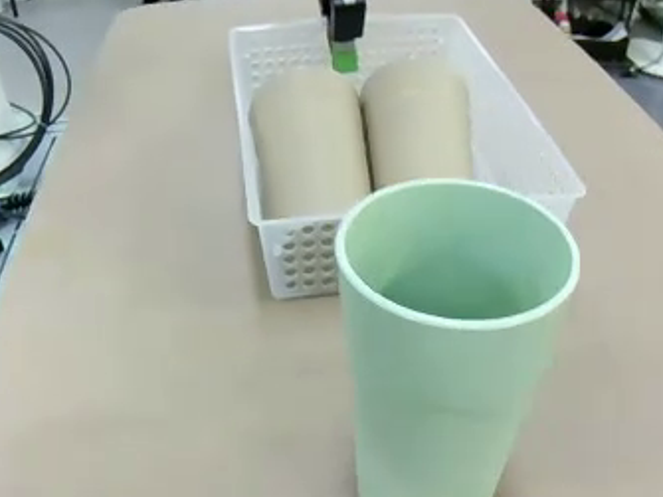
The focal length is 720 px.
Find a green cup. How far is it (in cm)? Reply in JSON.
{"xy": [460, 272], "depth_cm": 29.3}
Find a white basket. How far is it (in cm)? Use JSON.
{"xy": [521, 159], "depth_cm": 51.0}
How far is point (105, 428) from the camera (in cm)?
39.8
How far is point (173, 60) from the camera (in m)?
0.793
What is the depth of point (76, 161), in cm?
62.9
